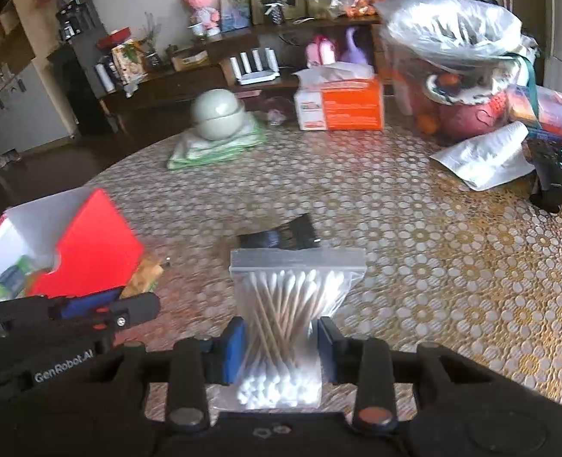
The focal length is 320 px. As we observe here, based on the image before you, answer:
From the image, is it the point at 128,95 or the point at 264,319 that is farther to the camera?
the point at 128,95

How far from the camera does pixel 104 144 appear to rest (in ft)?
7.284

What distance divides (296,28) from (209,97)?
4.064 ft

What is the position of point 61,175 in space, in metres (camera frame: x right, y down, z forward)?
(-1.758, -0.454, 2.118)

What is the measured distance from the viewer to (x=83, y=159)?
2189 mm

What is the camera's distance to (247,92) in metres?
1.969

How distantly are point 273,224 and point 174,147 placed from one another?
33.1 centimetres

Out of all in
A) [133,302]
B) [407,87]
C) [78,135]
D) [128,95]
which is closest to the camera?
[133,302]

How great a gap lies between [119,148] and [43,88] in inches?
51.47

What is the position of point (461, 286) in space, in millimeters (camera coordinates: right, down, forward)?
(164, 51, 256)

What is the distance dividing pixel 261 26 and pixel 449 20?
159.2cm

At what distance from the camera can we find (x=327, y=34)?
147.9 cm

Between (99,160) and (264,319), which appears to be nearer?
(264,319)

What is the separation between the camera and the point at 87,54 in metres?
1.890

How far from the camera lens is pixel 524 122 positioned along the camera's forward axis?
36.8cm

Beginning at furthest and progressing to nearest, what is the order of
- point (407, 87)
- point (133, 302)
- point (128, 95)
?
point (128, 95) → point (407, 87) → point (133, 302)

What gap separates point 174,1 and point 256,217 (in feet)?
7.086

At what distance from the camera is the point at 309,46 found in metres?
1.476

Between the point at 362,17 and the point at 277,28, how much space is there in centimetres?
45.2

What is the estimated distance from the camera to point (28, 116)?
2.524m

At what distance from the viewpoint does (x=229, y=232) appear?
1.238 feet

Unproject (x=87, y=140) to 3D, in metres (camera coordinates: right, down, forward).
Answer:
(-1.759, -0.828, 2.477)
